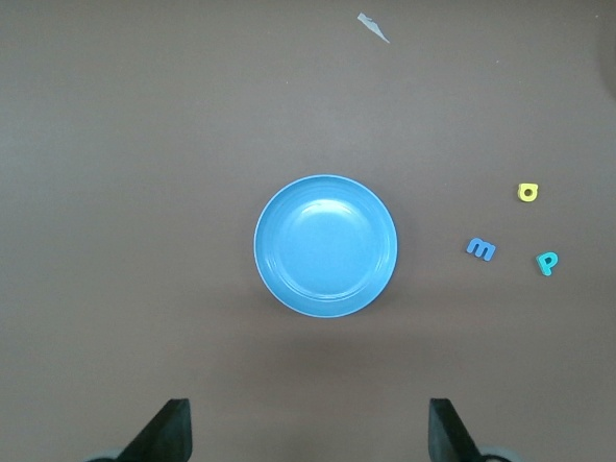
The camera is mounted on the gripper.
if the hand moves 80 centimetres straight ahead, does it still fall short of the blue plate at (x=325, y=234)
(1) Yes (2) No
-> 2
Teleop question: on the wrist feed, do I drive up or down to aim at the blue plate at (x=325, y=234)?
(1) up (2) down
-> 1
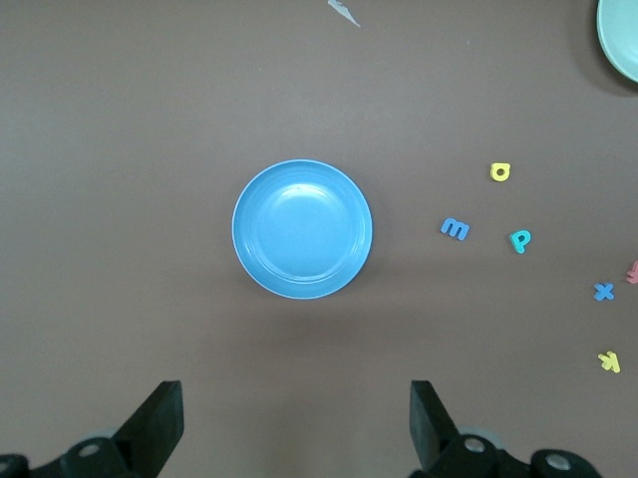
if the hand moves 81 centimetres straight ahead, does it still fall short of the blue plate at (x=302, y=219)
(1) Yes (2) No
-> 2
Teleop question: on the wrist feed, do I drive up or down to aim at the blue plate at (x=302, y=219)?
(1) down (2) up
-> 2
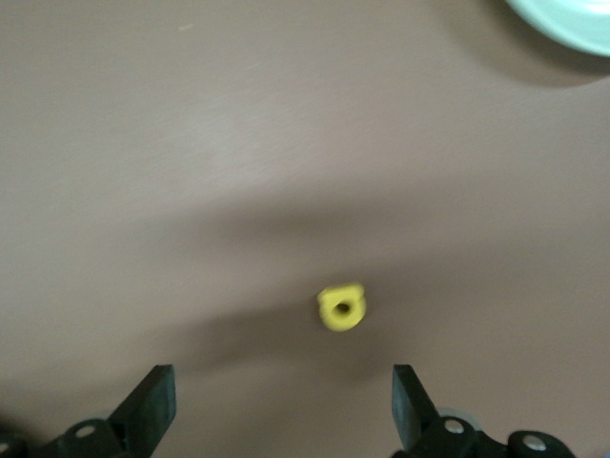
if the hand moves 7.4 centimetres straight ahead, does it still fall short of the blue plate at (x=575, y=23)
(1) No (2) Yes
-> 1
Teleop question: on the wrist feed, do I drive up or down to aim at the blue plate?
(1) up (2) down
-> 1
